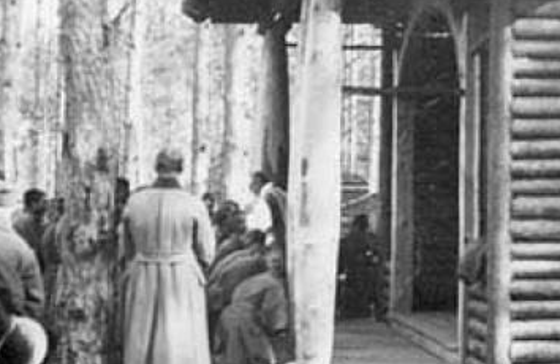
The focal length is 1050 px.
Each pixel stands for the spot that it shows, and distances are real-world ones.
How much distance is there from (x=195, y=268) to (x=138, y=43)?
1298 centimetres

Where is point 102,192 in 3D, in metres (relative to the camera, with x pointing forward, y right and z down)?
(7.75, -1.32, 0.08)

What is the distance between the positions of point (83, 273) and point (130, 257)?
3.93 feet

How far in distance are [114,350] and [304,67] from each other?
3.47 m

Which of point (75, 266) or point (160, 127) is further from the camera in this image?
point (160, 127)

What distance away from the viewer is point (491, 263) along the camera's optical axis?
9.67 m

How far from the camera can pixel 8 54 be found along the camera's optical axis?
690 inches

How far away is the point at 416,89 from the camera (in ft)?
43.0

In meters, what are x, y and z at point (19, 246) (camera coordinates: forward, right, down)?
(6.57, -1.64, 0.40)

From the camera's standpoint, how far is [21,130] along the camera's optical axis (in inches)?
2039

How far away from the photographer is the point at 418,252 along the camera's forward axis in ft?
48.2

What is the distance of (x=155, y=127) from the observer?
52.7m

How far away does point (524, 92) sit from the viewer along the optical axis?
9728mm

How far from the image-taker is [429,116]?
1483cm

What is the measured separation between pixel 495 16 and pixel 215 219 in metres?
5.42

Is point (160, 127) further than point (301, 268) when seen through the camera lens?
Yes

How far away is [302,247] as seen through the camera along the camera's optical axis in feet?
32.4

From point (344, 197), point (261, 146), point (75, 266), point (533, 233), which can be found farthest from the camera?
point (344, 197)

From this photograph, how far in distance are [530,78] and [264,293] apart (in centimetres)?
333

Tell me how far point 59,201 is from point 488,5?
4865mm

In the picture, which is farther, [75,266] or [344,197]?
[344,197]

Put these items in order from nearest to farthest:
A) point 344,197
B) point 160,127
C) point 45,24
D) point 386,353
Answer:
1. point 386,353
2. point 344,197
3. point 45,24
4. point 160,127

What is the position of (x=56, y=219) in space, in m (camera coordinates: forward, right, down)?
(12.35, -2.65, 0.44)
